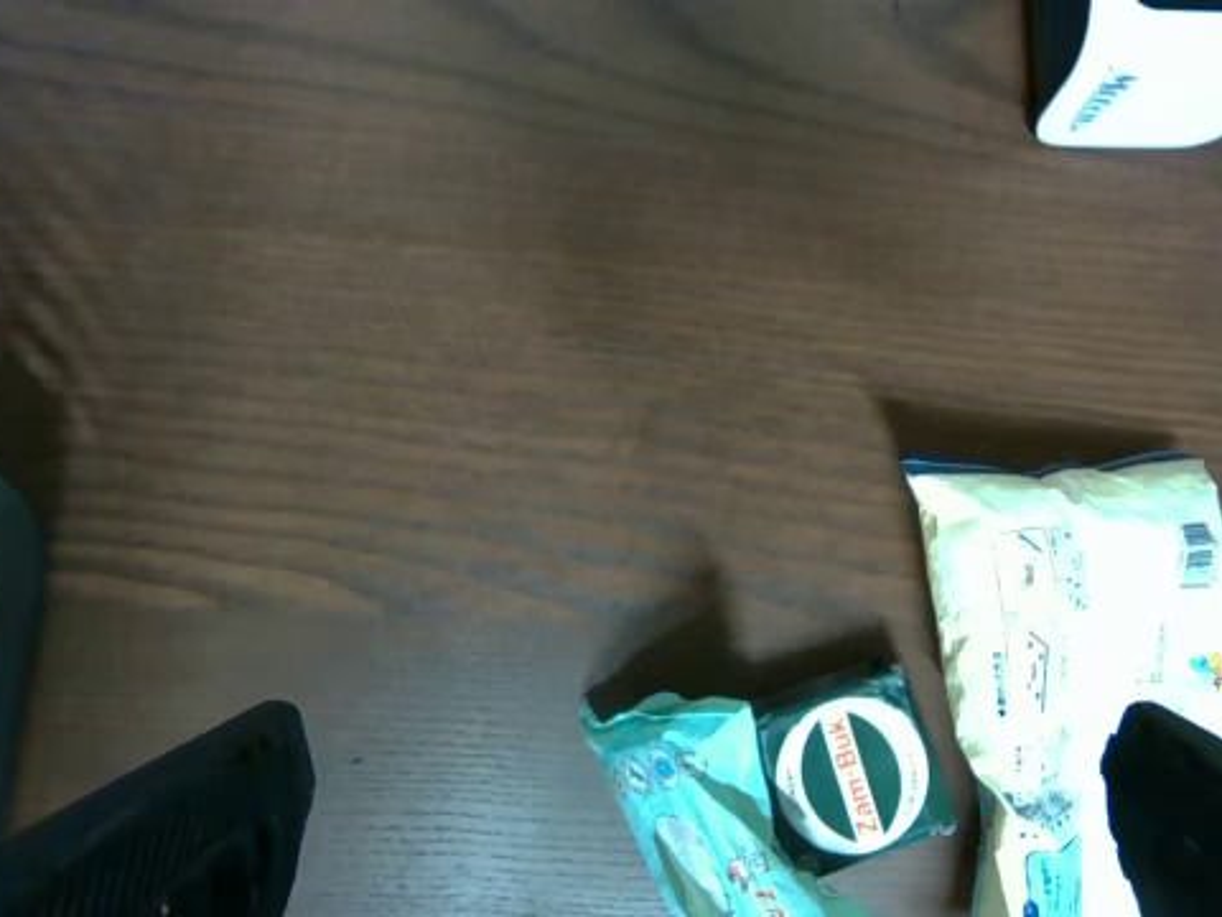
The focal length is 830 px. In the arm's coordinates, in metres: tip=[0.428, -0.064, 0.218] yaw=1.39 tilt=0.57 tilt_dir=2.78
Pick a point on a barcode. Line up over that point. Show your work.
Barcode: at (1195, 533)
Spot straight below the gripper: (630, 610)
Gap right in the image ≈ 0.200 m
Gap up in the image ≈ 0.029 m
Image right, in the arm's axes = (cos(yaw), sin(yaw)) = (cos(1.39), sin(1.39)) = (0.180, 0.984)
Image up, in the arm's axes = (-sin(yaw), cos(yaw)) = (-0.984, 0.180)
Move = gap right × image right + gap up × image up = 0.200 × (0.180, 0.984) + 0.029 × (-0.984, 0.180) = (0.007, 0.202) m
Goal = tip + move = (0.428, -0.064) + (0.007, 0.202) = (0.435, 0.138) m
Distance to move = √(0.007² + 0.202²) = 0.202 m
Lined up to begin with (within 0.02 m)? 0.202 ≥ 0.02, so no
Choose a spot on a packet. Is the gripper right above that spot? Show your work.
Packet: at (1083, 569)
Spot straight below the gripper: (630, 610)
Gap right in the image ≈ 0.149 m
Gap up in the image ≈ 0.017 m
Image right, in the arm's axes = (cos(yaw), sin(yaw)) = (cos(1.39), sin(1.39)) = (0.180, 0.984)
Image up, in the arm's axes = (-sin(yaw), cos(yaw)) = (-0.984, 0.180)
Move = gap right × image right + gap up × image up = 0.149 × (0.180, 0.984) + 0.017 × (-0.984, 0.180) = (0.010, 0.150) m
Goal = tip + move = (0.428, -0.064) + (0.010, 0.150) = (0.438, 0.086) m
Distance to move = √(0.010² + 0.150²) = 0.150 m
Lined up (within 0.02 m)? 0.150 ≥ 0.02, so no
